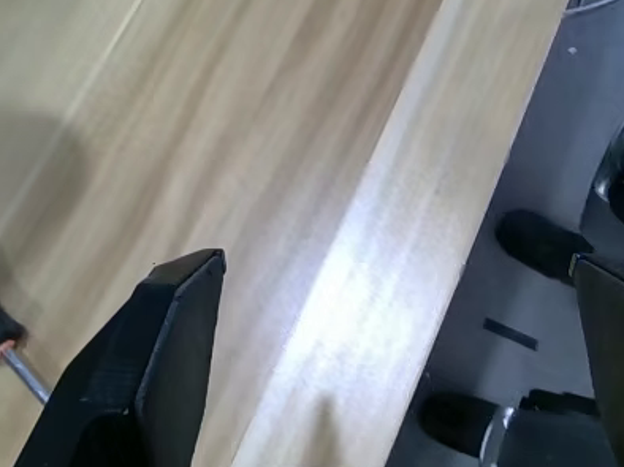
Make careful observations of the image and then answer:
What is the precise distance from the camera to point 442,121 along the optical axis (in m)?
0.26

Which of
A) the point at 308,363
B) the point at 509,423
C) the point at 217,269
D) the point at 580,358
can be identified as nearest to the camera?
the point at 217,269

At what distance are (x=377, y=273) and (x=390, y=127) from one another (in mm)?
64

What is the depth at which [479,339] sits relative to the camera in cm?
77.8

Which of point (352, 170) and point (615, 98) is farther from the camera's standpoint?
point (615, 98)

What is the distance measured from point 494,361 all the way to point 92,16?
62.5cm

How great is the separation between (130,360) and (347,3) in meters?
0.24

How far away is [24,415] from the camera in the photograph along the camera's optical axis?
0.25 meters

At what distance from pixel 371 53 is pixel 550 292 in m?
0.59

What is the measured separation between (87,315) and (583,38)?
84.1 cm

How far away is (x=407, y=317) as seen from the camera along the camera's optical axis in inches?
9.54

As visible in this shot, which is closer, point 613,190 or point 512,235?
point 613,190

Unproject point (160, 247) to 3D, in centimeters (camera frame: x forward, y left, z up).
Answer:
(26.8, 6.3, -0.6)

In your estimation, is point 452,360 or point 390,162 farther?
point 452,360

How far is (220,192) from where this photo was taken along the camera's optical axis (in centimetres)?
27.1

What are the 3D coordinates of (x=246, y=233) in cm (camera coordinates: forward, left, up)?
(26.4, 2.7, 0.0)

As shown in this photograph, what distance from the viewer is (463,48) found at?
273mm

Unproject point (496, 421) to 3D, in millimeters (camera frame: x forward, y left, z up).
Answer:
(454, -136, -139)

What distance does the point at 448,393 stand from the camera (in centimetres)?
75.6

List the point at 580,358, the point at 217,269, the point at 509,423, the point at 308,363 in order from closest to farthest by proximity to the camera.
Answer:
1. the point at 217,269
2. the point at 308,363
3. the point at 509,423
4. the point at 580,358

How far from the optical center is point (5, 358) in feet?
0.85

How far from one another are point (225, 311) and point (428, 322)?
0.08 m

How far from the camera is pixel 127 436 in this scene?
8.4 cm
